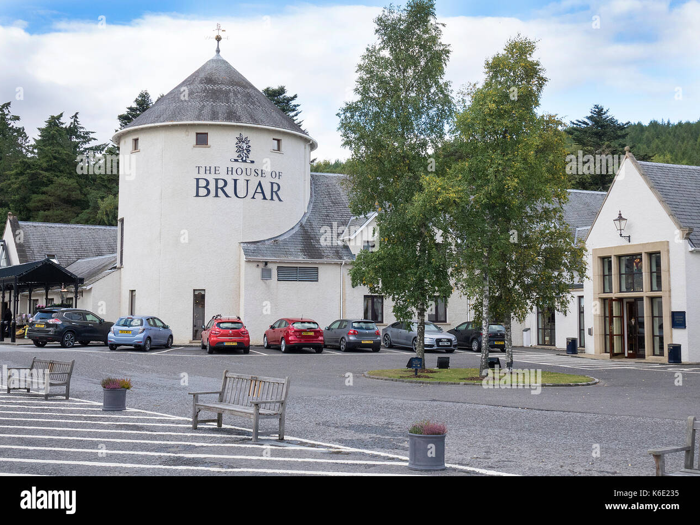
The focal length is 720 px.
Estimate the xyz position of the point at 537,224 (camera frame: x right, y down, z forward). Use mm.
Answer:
(6118, -1247, 23487)

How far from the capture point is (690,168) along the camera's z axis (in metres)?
31.8

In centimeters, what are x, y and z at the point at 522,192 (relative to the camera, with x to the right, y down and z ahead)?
(524, -213, 2185)

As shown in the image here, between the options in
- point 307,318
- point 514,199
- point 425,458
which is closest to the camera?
point 425,458

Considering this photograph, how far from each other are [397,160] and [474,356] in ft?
38.0

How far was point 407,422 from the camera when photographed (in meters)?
12.7

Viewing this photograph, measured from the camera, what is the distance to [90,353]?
29.9m

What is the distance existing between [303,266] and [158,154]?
32.3ft

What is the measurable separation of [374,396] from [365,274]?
7.27 meters

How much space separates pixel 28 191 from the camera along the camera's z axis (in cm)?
7443

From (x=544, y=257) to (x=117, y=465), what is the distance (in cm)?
1721

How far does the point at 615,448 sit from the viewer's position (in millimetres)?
9994

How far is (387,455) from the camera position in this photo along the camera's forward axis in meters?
9.55

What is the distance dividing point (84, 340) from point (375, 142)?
1901 cm

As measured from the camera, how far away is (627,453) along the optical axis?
9658 mm

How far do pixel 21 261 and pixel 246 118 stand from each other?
987 inches

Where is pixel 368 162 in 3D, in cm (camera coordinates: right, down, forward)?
(61, -337, 2419)

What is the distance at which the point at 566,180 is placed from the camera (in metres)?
23.9

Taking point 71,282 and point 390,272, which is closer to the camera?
point 390,272

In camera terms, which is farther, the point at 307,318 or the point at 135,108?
the point at 135,108

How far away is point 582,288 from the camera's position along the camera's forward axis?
34.5 metres

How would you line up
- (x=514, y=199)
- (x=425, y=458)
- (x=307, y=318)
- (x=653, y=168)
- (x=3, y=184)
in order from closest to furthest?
(x=425, y=458), (x=514, y=199), (x=653, y=168), (x=307, y=318), (x=3, y=184)
